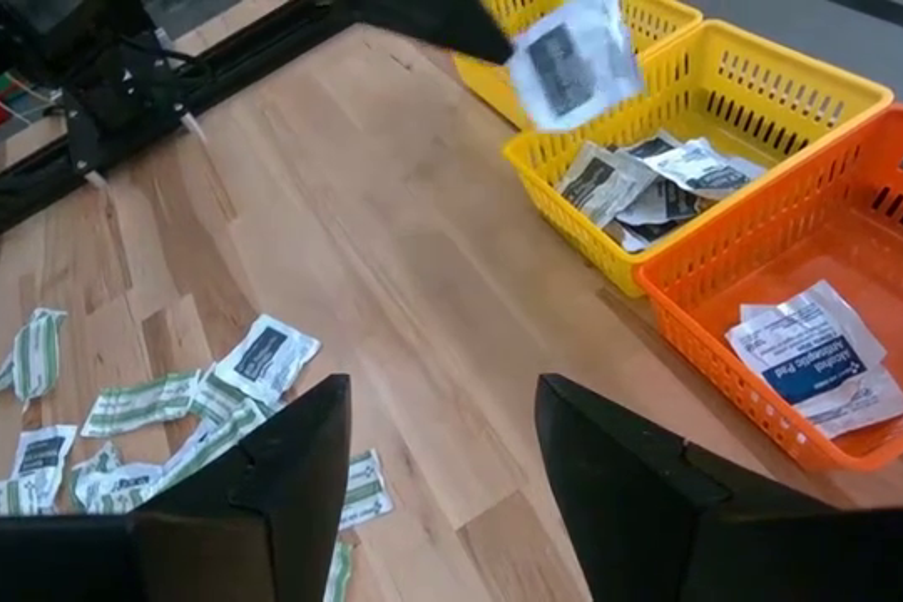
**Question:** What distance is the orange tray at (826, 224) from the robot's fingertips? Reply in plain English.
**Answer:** Right now, the orange tray is 28.5 cm from the gripper tips.

